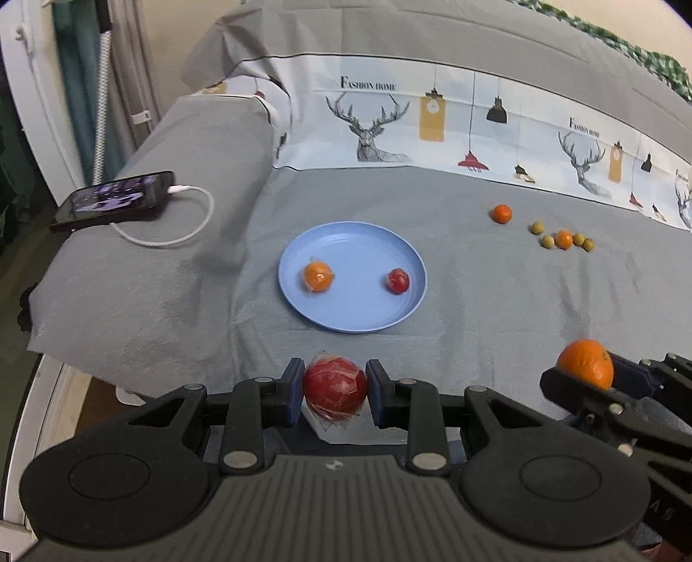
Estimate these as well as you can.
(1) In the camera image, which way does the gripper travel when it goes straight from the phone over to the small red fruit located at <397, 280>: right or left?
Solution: right
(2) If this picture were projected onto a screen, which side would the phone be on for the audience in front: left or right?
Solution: left
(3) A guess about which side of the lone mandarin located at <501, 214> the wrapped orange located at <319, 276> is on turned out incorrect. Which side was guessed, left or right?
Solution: right
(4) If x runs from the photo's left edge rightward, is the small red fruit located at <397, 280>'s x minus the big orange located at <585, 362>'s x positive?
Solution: no
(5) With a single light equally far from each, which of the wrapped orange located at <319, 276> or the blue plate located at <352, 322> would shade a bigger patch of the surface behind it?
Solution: the blue plate
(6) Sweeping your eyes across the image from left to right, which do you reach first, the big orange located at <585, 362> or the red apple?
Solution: the red apple
